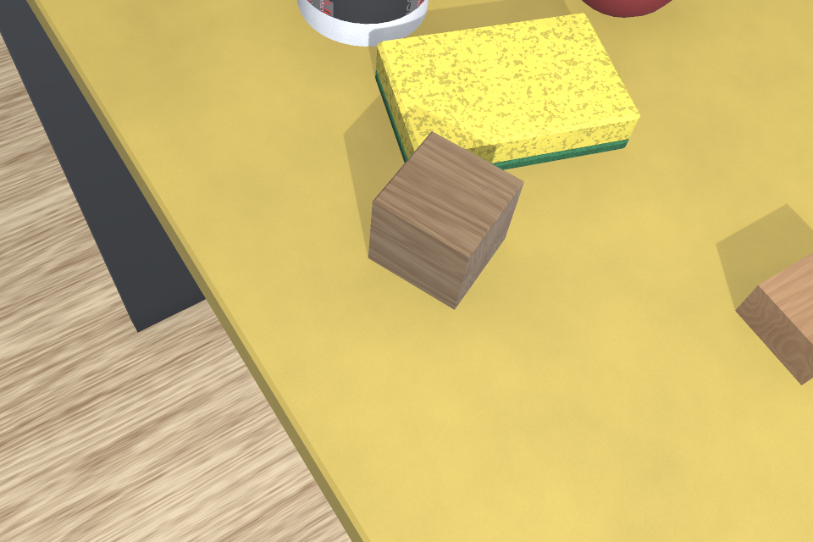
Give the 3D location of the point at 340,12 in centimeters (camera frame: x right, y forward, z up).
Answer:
(-3.2, 40.1, 12.7)

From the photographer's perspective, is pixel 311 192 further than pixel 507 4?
No

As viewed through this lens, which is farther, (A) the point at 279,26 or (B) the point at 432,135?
(A) the point at 279,26

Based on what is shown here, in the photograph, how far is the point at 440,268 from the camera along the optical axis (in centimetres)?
32.6

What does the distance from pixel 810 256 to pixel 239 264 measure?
241 mm

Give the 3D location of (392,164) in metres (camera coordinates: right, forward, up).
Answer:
(-0.006, 0.381, 0.049)

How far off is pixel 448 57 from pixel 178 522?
730 millimetres

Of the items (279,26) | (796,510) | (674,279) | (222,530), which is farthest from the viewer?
(222,530)

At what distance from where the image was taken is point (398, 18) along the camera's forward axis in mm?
409

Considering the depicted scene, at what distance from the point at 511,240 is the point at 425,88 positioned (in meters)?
0.080

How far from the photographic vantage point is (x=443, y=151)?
13.06 inches

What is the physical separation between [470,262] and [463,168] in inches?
1.57

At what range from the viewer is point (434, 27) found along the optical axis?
1.410ft

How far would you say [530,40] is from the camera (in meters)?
0.396

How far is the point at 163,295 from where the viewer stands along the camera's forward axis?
1.020 m

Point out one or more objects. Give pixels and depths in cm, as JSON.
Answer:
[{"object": "sponge", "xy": [507, 91], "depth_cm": 37.8}]

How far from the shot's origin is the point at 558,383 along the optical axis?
33.1 cm

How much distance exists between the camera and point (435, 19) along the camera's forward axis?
17.03 inches
